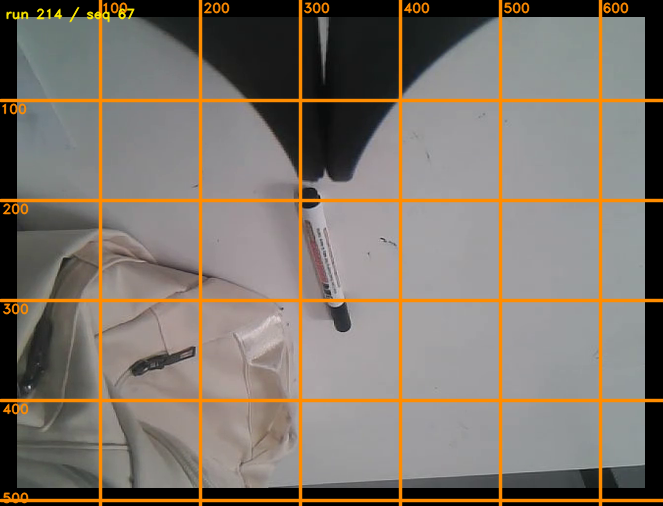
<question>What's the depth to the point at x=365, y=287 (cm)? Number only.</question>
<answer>38</answer>
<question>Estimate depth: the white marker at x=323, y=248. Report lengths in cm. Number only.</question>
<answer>33</answer>
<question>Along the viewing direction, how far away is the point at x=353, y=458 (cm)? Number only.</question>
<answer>66</answer>
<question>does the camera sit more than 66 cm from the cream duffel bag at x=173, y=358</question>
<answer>nope</answer>
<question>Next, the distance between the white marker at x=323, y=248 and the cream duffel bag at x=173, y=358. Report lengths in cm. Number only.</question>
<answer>13</answer>
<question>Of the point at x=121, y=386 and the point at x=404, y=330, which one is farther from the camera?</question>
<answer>point at x=404, y=330</answer>
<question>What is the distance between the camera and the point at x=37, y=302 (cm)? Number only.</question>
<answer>23</answer>
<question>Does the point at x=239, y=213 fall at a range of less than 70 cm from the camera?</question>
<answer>yep</answer>
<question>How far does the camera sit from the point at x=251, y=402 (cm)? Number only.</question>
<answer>43</answer>
